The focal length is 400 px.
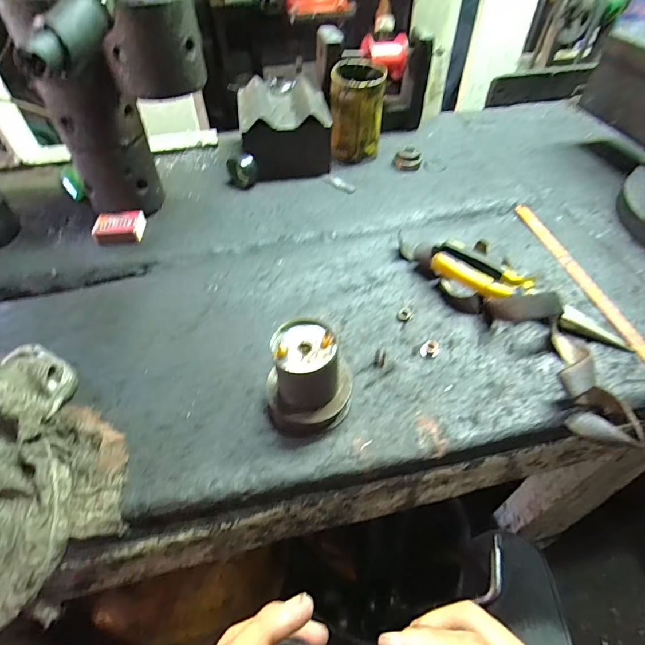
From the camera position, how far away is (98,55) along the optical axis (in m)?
0.385

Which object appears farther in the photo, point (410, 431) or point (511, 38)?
point (511, 38)

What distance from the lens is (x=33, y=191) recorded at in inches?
21.46

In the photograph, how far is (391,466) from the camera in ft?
1.053

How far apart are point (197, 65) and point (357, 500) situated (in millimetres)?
431

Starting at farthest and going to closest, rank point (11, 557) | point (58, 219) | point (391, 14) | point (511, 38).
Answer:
point (391, 14) → point (511, 38) → point (58, 219) → point (11, 557)

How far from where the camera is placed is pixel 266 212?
0.525 meters

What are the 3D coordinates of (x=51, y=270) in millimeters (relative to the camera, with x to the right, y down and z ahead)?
(-316, -61, 469)

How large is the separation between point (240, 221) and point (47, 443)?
0.319m

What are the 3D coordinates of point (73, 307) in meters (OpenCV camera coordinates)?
(-0.270, -0.016, 0.436)

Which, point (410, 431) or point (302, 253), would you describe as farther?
point (302, 253)

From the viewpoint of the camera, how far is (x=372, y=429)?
0.336m

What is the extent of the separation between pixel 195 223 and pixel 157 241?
0.172 ft

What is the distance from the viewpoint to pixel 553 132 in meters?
0.692

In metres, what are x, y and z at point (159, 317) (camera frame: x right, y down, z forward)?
(-0.172, -0.005, 0.423)

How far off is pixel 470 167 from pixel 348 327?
14.39 inches

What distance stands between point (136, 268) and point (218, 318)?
0.435ft

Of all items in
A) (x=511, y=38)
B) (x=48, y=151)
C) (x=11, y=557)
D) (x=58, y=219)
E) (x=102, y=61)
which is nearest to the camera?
(x=11, y=557)

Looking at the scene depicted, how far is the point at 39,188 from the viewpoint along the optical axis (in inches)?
21.70

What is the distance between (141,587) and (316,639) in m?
0.435

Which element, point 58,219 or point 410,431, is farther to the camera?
point 58,219

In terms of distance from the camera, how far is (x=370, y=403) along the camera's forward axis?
1.164 feet

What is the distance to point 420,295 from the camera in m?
0.438
